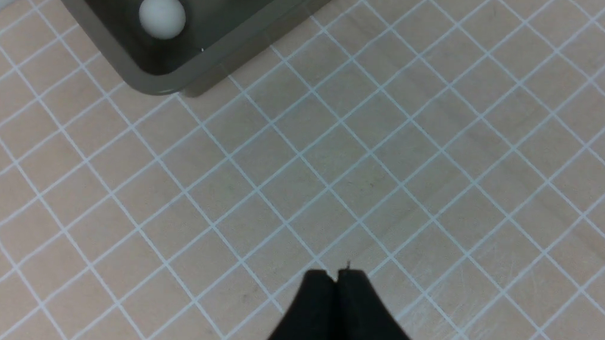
- Straight-line distance, point (396, 52) to point (328, 75), in centimeters? A rough figure will do. Write numbers in words.
- Seven centimetres.
- Judge whether point (101, 314) lies more than 100 centimetres away from the camera.
- No.
- From this vantage point, how far off is point (328, 75), in centimeters? A rough figure will do. Write numbers in words.
- Forty-nine centimetres.
- Point (152, 290) — depth, in centimeters? A rough figure will do. Write numbers in words.
- Forty-four centimetres.
- Work out how far point (396, 52) is from the camera's viewpoint. Give it in centimeters. A rough figure will do. Write numbers in words.
- Forty-nine centimetres.
- Depth reading at point (408, 181), in centimeters? A rough figure will do. Write numbers in words.
- Forty-six centimetres.
- How far are point (152, 290) and point (101, 314) from each other, in centimeters? A rough figure will do. Write numbers in words.
- Four centimetres.
- Tell me the distance from the camera to point (399, 72). Give it in centimeters. A rough figure will do. Write numbers in words.
- Forty-nine centimetres.
